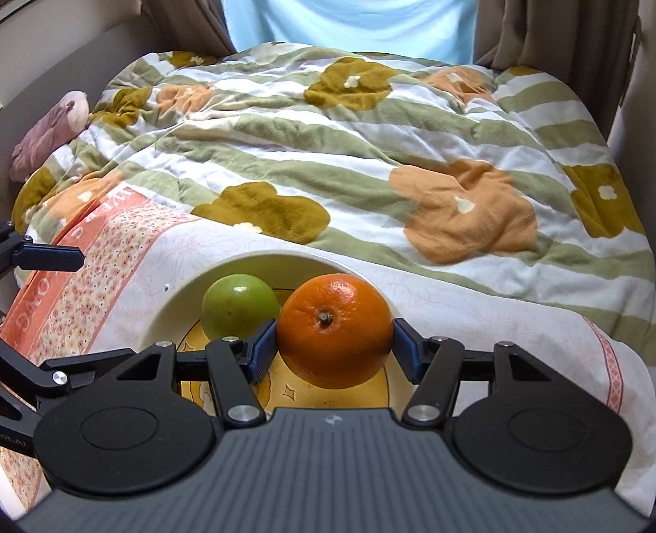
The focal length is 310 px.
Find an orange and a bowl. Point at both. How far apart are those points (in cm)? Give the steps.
Orange: pixel (334, 330), depth ≈ 11.8 cm
Bowl: pixel (172, 304), depth ≈ 20.7 cm
Gap in the image plane ≈ 12.1 cm
Depth gap = 20.7 − 11.8 = 8.9 cm
Straight-line distance = √(gap in the image plane² + depth gap²) = √(12.1² + 8.9²) = 15.0 cm
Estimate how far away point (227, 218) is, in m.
0.558
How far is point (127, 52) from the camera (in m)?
0.964
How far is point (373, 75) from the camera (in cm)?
70.6
